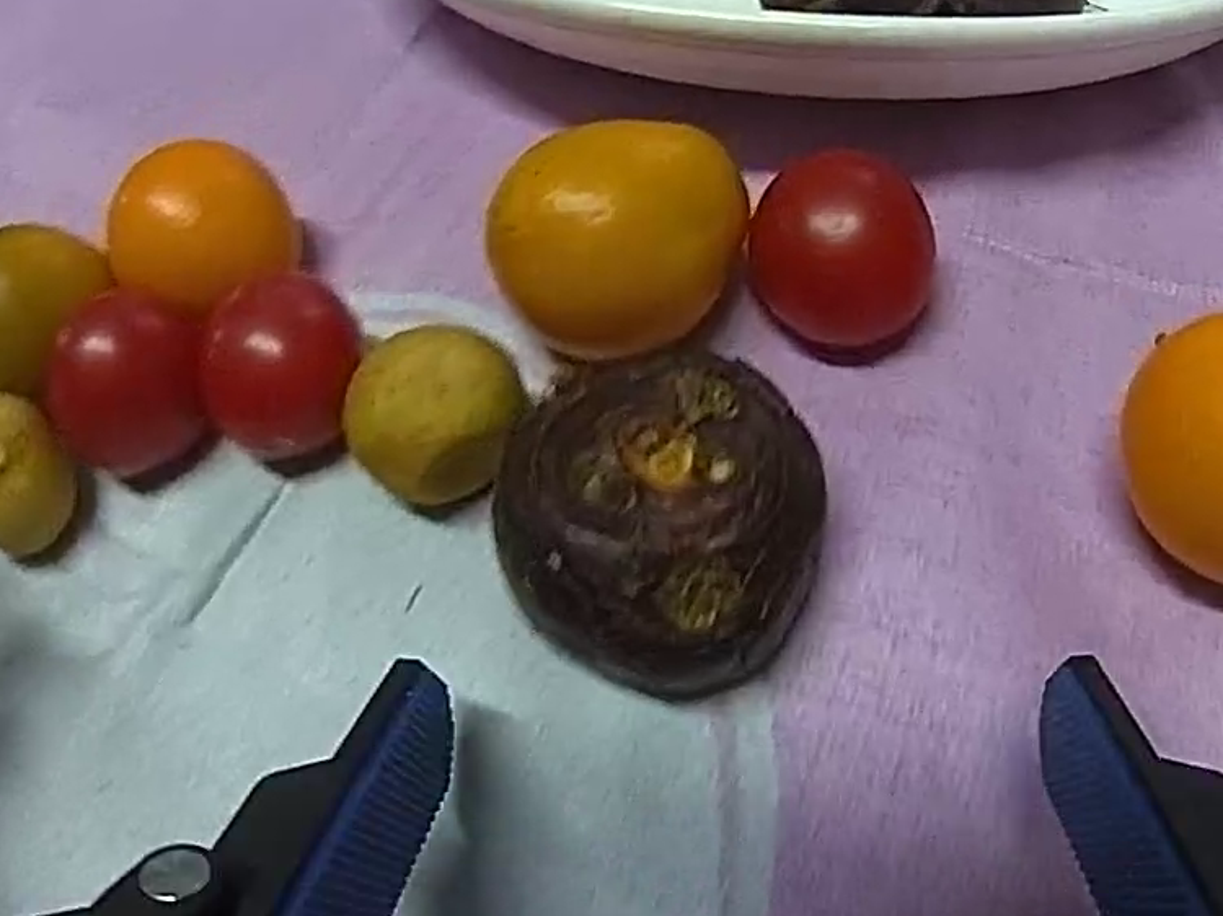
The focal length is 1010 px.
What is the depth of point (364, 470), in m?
0.152
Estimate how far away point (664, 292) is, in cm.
14.6
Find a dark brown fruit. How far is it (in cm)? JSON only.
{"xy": [659, 522], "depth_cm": 11.9}
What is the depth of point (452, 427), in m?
0.133
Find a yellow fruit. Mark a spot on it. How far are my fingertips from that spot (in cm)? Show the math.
Where the fingertips would meet: at (758, 691), depth ~ 12.9 cm
Yellow fruit: at (431, 416), depth ~ 13.3 cm
Ahead = object depth - fingertip depth = 13.3 - 12.9 = 0.4 cm
Right of the fingertips ~ -4.5 cm
Down from the fingertips ~ -3.6 cm
Distance = sqrt(ahead**2 + right**2 + down**2) = sqrt(0.4**2 + (-4.5)**2 + (-3.6)**2) = 5.8 cm
